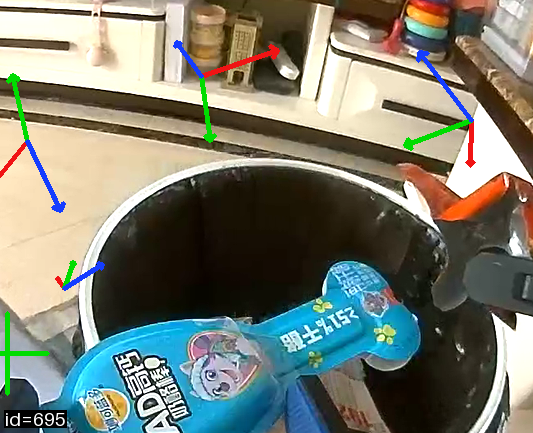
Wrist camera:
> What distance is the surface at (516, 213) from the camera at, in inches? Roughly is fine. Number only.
6
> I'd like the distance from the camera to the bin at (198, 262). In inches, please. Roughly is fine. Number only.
11
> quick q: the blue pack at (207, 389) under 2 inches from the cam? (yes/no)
No
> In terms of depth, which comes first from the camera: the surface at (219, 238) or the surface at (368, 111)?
surface at (219, 238)
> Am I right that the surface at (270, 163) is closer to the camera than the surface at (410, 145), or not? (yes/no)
Yes
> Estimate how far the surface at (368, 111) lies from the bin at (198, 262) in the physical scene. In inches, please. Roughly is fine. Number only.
40
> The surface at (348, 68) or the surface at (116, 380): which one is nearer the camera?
surface at (116, 380)
